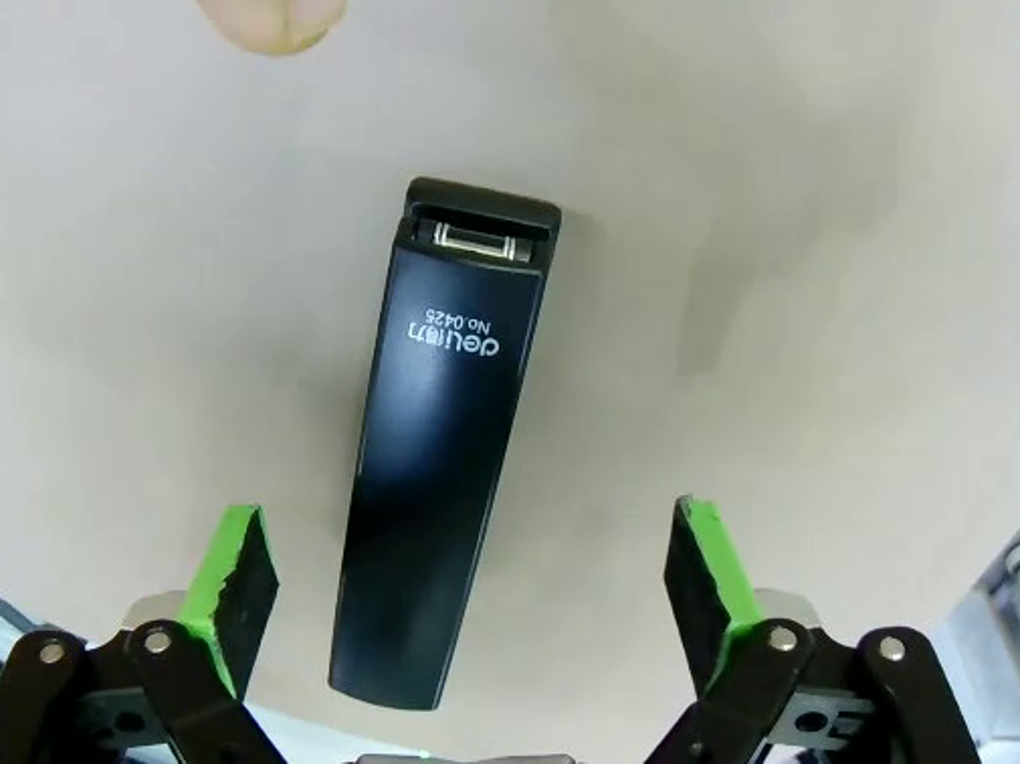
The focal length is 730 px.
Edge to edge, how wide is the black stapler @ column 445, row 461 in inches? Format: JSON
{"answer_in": 1.0}
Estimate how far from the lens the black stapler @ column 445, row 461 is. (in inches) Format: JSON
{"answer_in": 5.2}
